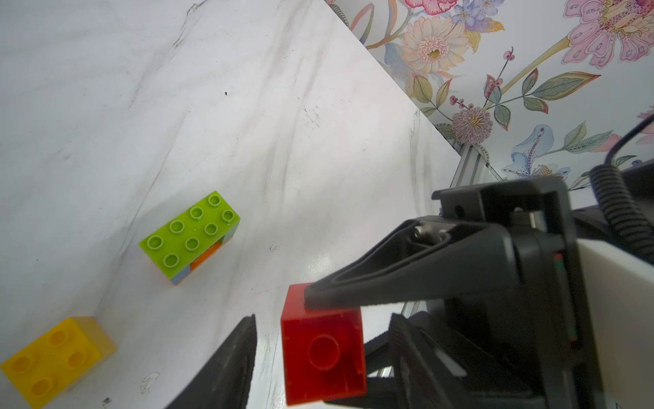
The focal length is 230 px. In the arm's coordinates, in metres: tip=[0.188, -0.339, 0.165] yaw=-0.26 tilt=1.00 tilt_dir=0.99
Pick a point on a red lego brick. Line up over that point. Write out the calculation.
Red lego brick: at (324, 358)
Where the gripper would land: (324, 329)
Offset right in the picture ≈ -0.004 m
Offset up in the picture ≈ -0.009 m
Picture right, in the arm's axes = (cos(yaw), sin(yaw)) = (cos(-0.26), sin(-0.26)) = (0.966, -0.257)
Picture up, in the arm's axes = (-sin(yaw), cos(yaw)) = (0.257, 0.966)
Move = offset right · picture right + offset up · picture up = -0.004 · (0.966, -0.257) + (-0.009) · (0.257, 0.966) = (-0.006, -0.008) m
Target = tip + move = (0.188, -0.339) + (-0.006, -0.008) = (0.182, -0.347) m
Distance to move = √((-0.006)² + (-0.008)²) = 0.010 m
Lined up to begin with (within 0.02 m)? 0.010 < 0.02, so yes
